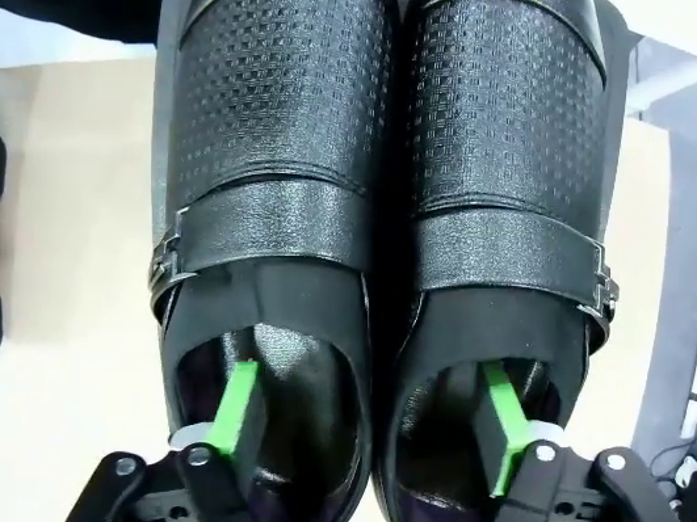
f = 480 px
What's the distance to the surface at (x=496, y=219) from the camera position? About 11.5 centimetres
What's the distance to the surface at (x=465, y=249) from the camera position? About 11.5 centimetres
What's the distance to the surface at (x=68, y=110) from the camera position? About 29.6 centimetres
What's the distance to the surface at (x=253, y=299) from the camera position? About 11.2 centimetres
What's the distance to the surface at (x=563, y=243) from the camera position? About 11.4 centimetres
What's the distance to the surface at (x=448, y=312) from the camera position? About 11.3 centimetres
